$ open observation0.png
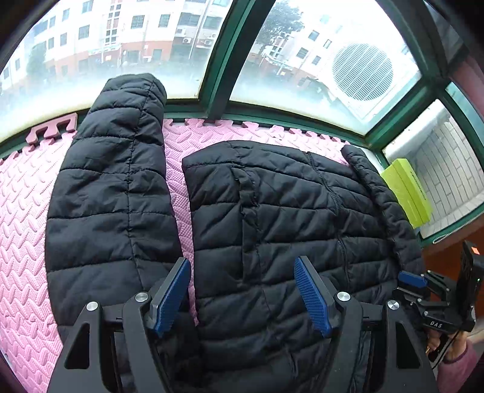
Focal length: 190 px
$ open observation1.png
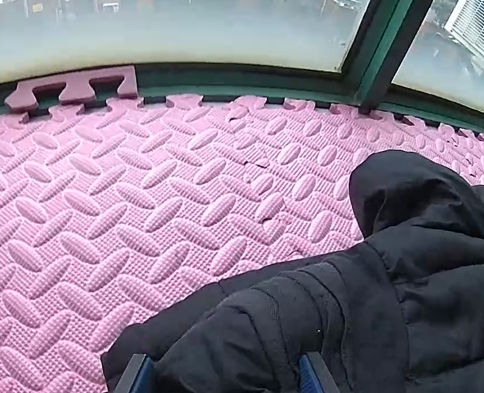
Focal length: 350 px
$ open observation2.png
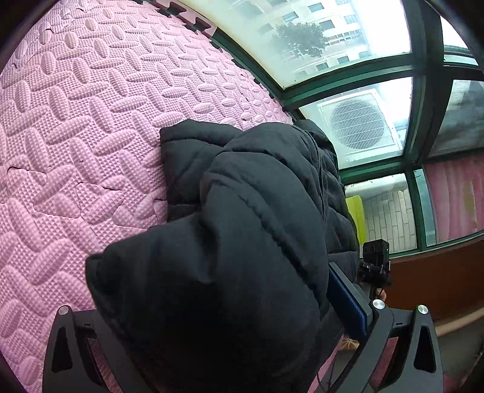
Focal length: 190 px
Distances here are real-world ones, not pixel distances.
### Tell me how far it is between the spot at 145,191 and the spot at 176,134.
2.2 in

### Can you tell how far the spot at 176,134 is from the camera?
5.7 in

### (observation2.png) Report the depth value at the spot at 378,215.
49.8 in

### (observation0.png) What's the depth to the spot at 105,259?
5.1 in

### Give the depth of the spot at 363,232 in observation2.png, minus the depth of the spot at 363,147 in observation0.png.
4.9 in

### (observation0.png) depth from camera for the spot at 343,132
21.0 in

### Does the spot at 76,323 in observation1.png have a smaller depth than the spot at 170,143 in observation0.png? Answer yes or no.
Yes

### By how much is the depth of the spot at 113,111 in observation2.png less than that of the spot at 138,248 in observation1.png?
4.9 in

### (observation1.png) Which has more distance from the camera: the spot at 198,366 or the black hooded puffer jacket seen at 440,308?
The black hooded puffer jacket seen at 440,308

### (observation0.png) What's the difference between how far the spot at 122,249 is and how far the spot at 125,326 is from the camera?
3.6 in

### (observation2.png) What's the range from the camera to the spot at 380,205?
49.0 in

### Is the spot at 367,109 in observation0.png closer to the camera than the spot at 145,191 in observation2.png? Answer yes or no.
No

